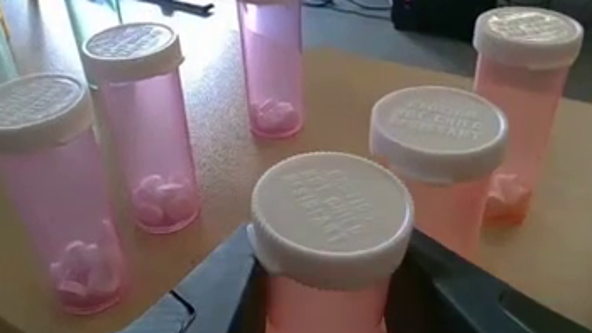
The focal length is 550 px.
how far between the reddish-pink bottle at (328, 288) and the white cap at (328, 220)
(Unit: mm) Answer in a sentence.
A straight line from the reddish-pink bottle at (328, 288) to the white cap at (328, 220) would be 10 mm long.

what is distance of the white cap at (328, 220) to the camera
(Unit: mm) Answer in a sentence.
In camera coordinates, the white cap at (328, 220) has a depth of 85 mm.

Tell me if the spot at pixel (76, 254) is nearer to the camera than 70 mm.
No

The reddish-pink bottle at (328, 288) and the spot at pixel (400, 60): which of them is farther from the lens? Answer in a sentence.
Of the two, the reddish-pink bottle at (328, 288) and the spot at pixel (400, 60), the farther is the spot at pixel (400, 60).

